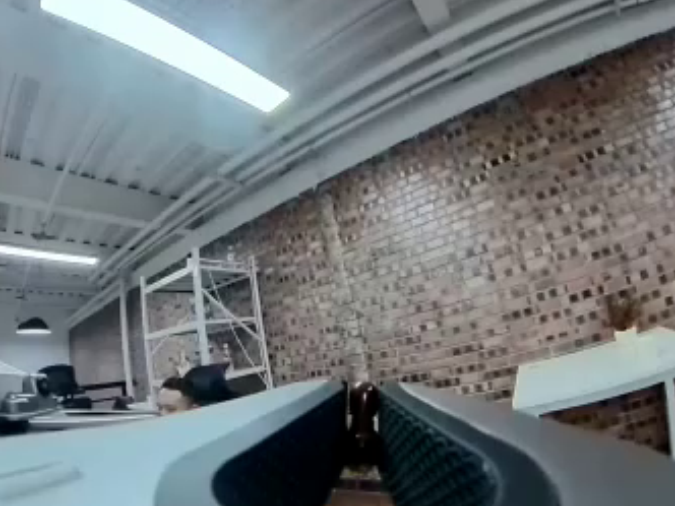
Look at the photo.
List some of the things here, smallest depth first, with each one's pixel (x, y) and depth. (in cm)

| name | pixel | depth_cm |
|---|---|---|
| small potted plant | [621, 309] | 116.8 |
| white metal shelf | [208, 275] | 236.6 |

